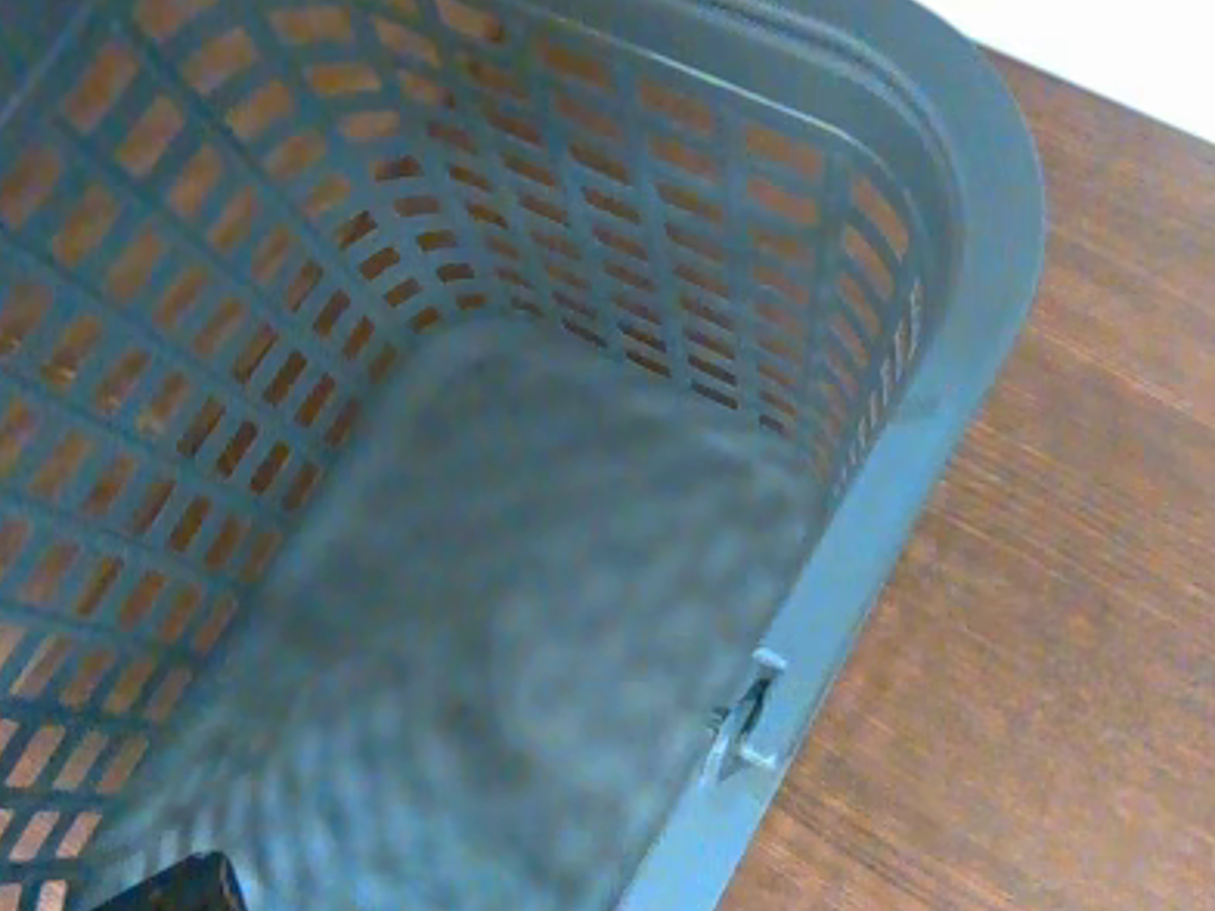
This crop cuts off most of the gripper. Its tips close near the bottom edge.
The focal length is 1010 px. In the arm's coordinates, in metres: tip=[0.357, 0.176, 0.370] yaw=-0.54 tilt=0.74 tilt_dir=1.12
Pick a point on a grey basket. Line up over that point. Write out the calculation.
Grey basket: at (172, 221)
Going straight down, the gripper lands at: (813, 849)
Gap right in the picture ≈ -0.202 m
Gap up in the picture ≈ 0.195 m
Picture right, in the arm's axes = (cos(yaw), sin(yaw)) = (cos(-0.54), sin(-0.54)) = (0.858, -0.514)
Picture up, in the arm's axes = (-sin(yaw), cos(yaw)) = (0.514, 0.858)
Move = gap right × picture right + gap up × picture up = -0.202 × (0.858, -0.514) + 0.195 × (0.514, 0.858) = (-0.073, 0.271) m
Target = tip + move = (0.357, 0.176) + (-0.073, 0.271) = (0.284, 0.447) m
Distance to move = √((-0.073)² + 0.271²) = 0.281 m
Lined up already (within 0.02 m)? 0.281 ≥ 0.02, so no
